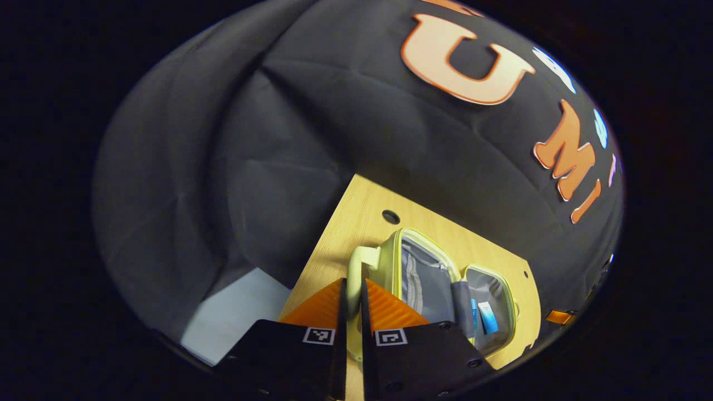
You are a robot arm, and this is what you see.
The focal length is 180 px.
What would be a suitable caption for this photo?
A gripper reaches toward a small, open, pale-yellow case on a table against a dark backdrop.

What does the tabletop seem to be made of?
It seems to be made of light-coloured wood or a wood-look laminate.

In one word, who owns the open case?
Unknown

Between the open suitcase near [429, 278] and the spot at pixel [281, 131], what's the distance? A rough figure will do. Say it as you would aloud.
fifty-four centimetres

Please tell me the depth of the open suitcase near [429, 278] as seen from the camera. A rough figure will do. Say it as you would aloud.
twenty-eight centimetres

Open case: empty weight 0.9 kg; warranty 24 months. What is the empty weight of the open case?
The open case has an empty weight of 0.9 kg.

